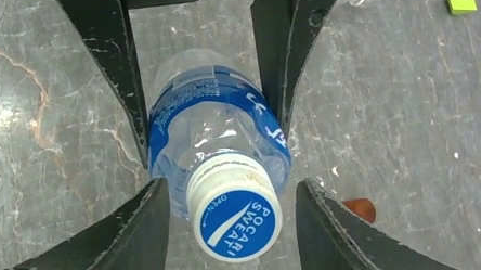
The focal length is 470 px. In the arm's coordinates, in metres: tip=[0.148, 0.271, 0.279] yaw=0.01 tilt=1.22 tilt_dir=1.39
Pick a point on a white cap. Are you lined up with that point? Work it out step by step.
White cap: pixel (233, 202)
Spot straight below the gripper: (231, 185)
Error right in the image ≈ 0.001 m
Error up in the image ≈ -0.006 m
Image right, in the arm's axes = (cos(yaw), sin(yaw)) = (cos(0.01), sin(0.01)) = (1.000, 0.010)
Image up, in the arm's axes = (-sin(yaw), cos(yaw)) = (-0.010, 1.000)
Move = error right × image right + error up × image up = 0.001 × (1.000, 0.010) + (-0.006) × (-0.010, 1.000) = (0.001, -0.006) m
Goal = tip + move = (0.148, 0.271) + (0.001, -0.006) = (0.149, 0.265) m
Distance to move = √(0.001² + (-0.006)²) = 0.006 m
Lined up (within 0.02 m)? 0.006 < 0.02, so yes
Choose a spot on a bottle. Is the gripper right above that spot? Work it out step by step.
Bottle: pixel (217, 139)
Spot straight below the gripper: (231, 185)
Error right in the image ≈ 0.007 m (as if seen from straight overhead; perspective puts the point's pixel left of the landing spot)
Error up in the image ≈ 0.022 m
Image right, in the arm's axes = (cos(yaw), sin(yaw)) = (cos(0.01), sin(0.01)) = (1.000, 0.010)
Image up, in the arm's axes = (-sin(yaw), cos(yaw)) = (-0.010, 1.000)
Move = error right × image right + error up × image up = 0.007 × (1.000, 0.010) + 0.022 × (-0.010, 1.000) = (0.007, 0.022) m
Goal = tip + move = (0.148, 0.271) + (0.007, 0.022) = (0.155, 0.293) m
Distance to move = √(0.007² + 0.022²) = 0.023 m
Lined up (within 0.02 m)? 0.023 ≥ 0.02, so no
